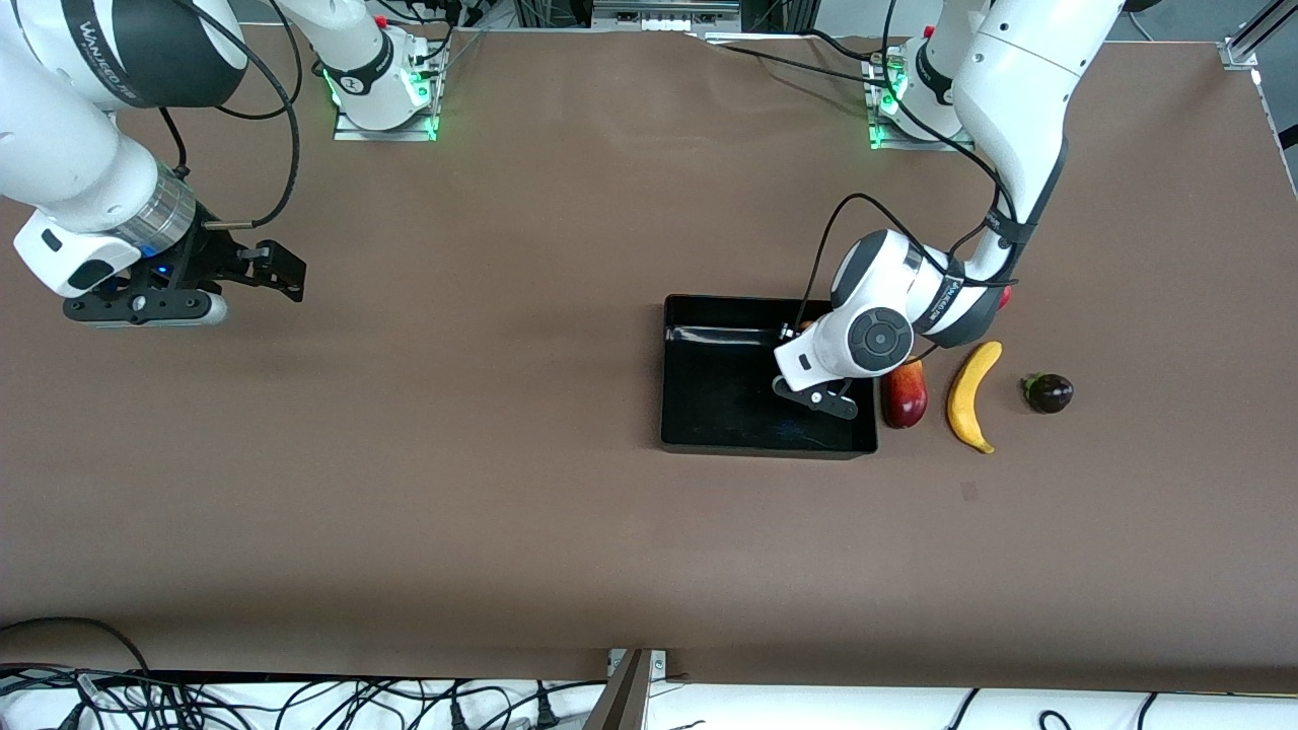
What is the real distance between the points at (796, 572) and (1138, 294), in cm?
77.7
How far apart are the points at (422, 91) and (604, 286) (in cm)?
53.8
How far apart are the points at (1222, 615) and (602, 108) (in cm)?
131.2
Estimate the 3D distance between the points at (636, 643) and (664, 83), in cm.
100.7
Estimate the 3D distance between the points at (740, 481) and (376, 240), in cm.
76.8
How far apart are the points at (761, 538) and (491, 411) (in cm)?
47.9
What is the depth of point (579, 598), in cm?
99.1
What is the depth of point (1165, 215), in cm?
120.4
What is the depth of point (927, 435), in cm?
107.3
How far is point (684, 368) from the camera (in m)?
1.108
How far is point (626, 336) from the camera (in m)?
1.130
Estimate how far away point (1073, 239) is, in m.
1.185
